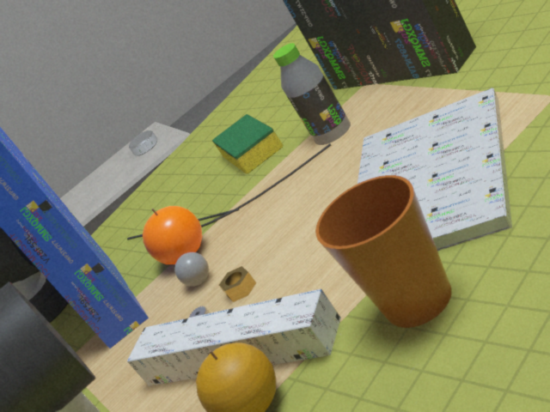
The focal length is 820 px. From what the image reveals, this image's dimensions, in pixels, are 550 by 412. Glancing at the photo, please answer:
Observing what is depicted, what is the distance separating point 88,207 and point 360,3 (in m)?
1.489

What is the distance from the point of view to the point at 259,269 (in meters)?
0.883

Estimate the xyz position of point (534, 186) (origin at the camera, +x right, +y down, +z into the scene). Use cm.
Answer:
(23.7, -1.8, 75.0)

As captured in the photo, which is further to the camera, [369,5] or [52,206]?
[369,5]

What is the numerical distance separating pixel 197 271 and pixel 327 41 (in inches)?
14.81

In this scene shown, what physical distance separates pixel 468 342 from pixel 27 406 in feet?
1.092

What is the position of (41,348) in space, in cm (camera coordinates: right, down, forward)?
(-16.2, 9.9, 57.0)

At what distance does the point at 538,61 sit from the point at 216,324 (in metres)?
0.469

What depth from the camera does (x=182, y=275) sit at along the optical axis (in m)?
0.905

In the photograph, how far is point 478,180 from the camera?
0.774 m

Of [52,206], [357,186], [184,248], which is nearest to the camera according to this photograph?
[357,186]

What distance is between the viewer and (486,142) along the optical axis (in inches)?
32.14

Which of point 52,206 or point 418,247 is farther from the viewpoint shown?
point 52,206

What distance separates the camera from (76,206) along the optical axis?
2.386 meters

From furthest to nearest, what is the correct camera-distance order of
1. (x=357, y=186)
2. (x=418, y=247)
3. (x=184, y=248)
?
(x=184, y=248)
(x=357, y=186)
(x=418, y=247)

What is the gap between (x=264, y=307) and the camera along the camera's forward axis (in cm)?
75.2

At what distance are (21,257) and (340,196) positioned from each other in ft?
1.587

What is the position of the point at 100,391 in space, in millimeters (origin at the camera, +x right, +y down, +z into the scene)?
(-182, 195, 860)

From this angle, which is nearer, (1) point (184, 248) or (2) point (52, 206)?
(2) point (52, 206)

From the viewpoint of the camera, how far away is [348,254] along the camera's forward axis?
2.096ft

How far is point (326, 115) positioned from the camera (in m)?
1.009

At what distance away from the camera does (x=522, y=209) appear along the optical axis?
0.734 meters

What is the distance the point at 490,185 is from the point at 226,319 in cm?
27.5
